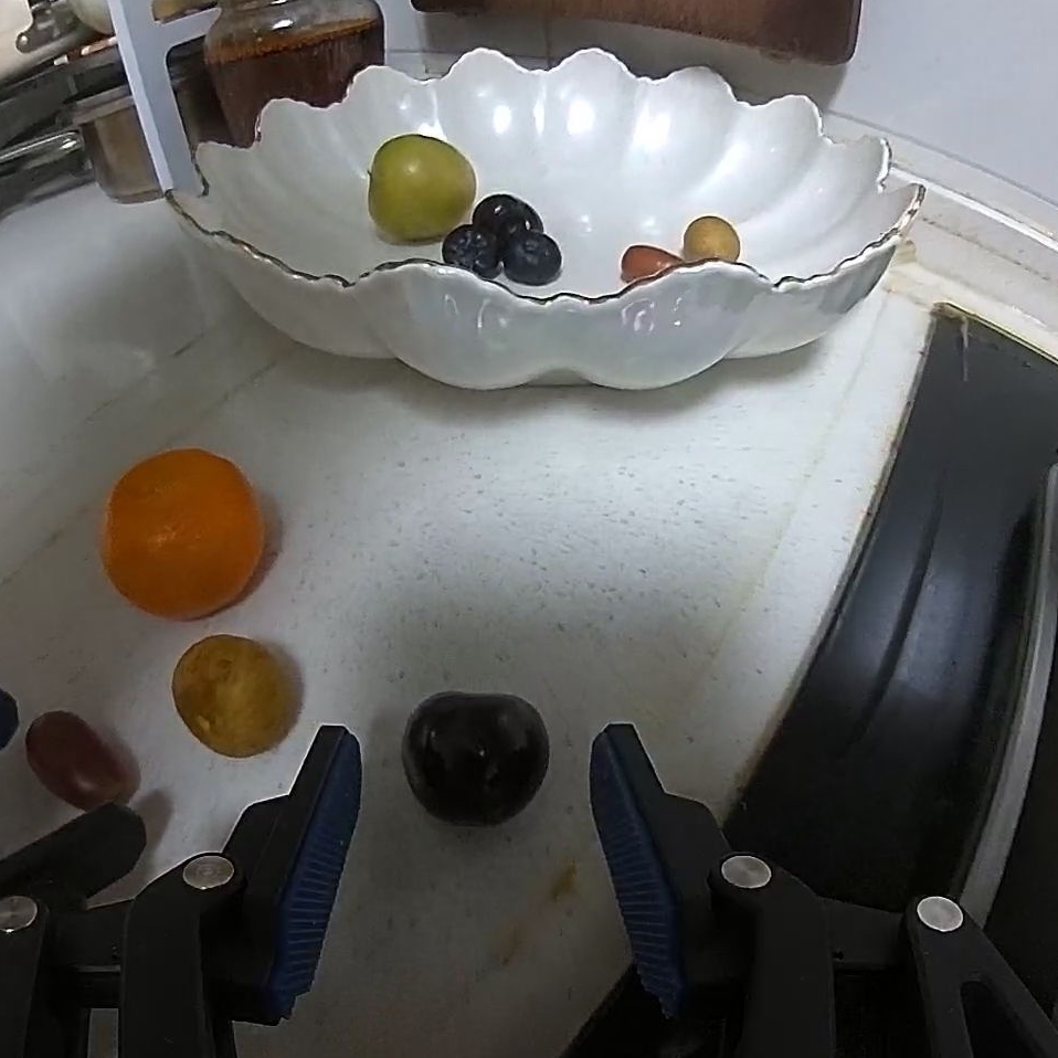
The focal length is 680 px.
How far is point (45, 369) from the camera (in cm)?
27.0
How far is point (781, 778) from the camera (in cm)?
13.1
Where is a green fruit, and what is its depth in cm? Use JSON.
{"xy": [421, 184], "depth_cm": 24.7}
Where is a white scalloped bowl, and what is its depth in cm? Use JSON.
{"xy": [575, 339], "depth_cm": 15.8}
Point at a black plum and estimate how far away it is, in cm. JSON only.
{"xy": [476, 757], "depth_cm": 12.3}
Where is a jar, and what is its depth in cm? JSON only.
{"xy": [295, 48], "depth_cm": 26.8}
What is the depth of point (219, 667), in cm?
13.7
